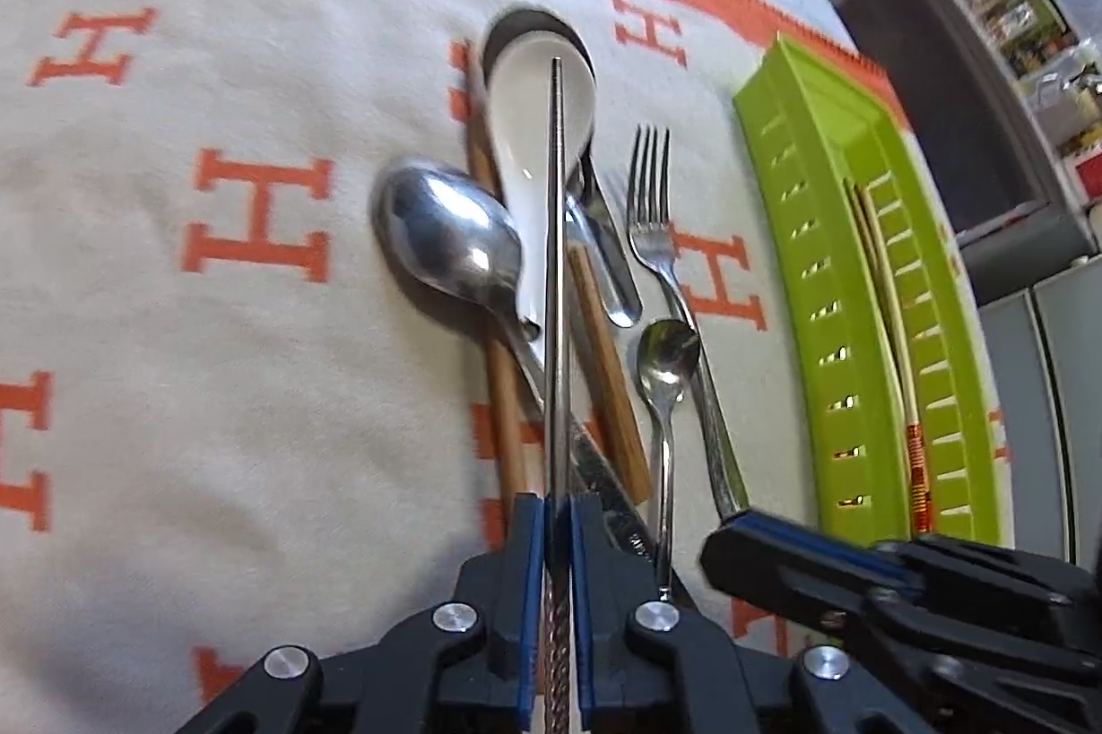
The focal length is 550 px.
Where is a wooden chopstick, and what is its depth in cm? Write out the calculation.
Position in the image: (605, 375)
Opposite edges: (572, 243), (639, 504)
Apparent size = √((639 - 572)² + (504 - 243)²) = 269 px
True size ≈ 8.5 cm
Distance = focal length × true size / apparent size = 550 × 8.5 / 269 = 17.4 cm
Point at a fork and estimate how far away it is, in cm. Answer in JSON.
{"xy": [650, 229], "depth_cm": 20.5}
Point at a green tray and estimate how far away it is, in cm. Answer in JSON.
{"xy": [819, 136], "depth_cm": 20.9}
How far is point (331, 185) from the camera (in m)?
0.15
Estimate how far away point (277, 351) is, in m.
0.14
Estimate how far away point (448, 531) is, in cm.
14.2
